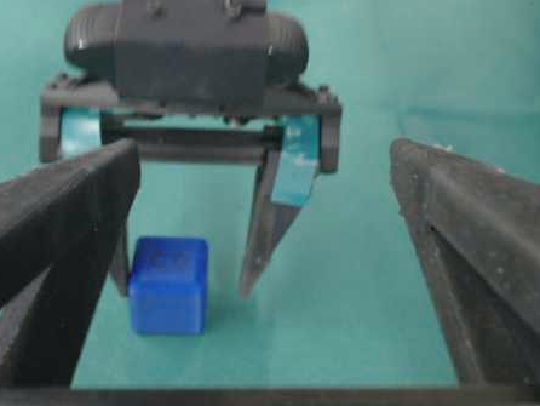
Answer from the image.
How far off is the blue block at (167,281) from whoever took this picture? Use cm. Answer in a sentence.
Seen from the camera, the blue block at (167,281) lies at a depth of 39.4 centimeters.
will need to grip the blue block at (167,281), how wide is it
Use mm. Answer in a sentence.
To fit around the blue block at (167,281), the fingers should spread 39 millimeters.
